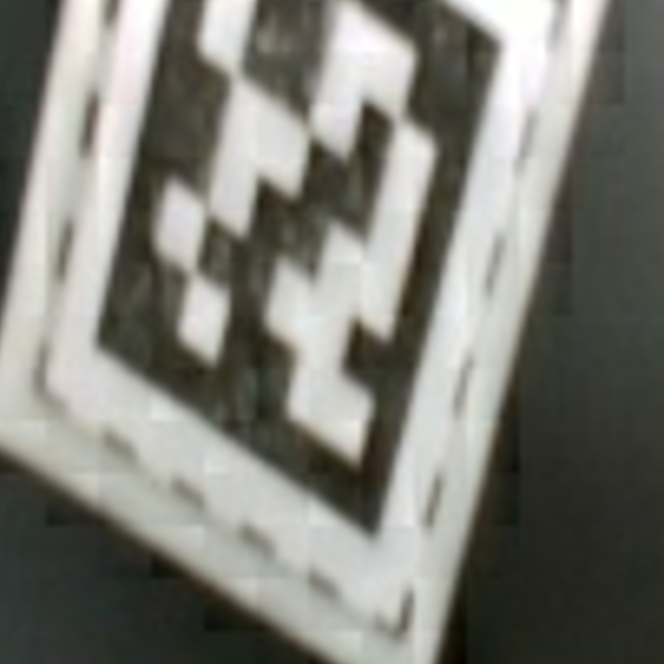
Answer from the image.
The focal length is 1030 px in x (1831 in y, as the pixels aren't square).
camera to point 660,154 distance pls Approx. 0.096 m
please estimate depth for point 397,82 Approx. 0.064 m
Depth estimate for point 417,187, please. Approx. 0.065 m
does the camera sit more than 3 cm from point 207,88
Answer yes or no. Yes
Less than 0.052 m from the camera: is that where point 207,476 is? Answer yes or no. No
